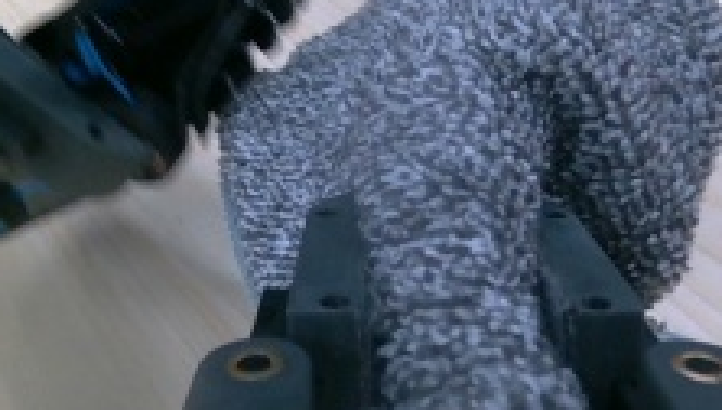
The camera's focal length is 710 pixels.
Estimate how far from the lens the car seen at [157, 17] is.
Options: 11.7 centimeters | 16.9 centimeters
16.9 centimeters

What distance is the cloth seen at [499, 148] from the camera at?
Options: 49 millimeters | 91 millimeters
91 millimeters

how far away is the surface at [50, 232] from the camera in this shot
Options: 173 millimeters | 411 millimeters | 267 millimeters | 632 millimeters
267 millimeters

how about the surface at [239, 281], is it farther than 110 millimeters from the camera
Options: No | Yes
Yes

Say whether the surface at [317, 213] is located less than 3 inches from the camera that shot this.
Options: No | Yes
No

